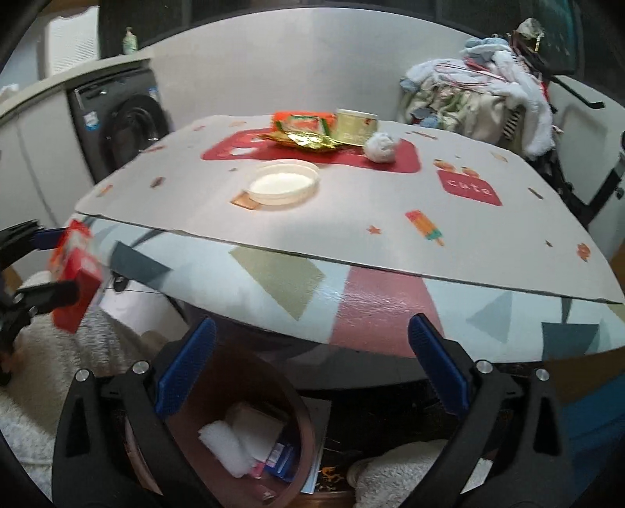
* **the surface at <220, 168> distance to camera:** 337 mm
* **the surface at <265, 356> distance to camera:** 460 mm
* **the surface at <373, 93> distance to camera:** 1043 mm
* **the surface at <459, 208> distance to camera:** 239 mm
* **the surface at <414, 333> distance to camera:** 102 mm
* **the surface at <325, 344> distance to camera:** 156 mm
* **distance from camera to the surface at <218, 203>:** 262 mm
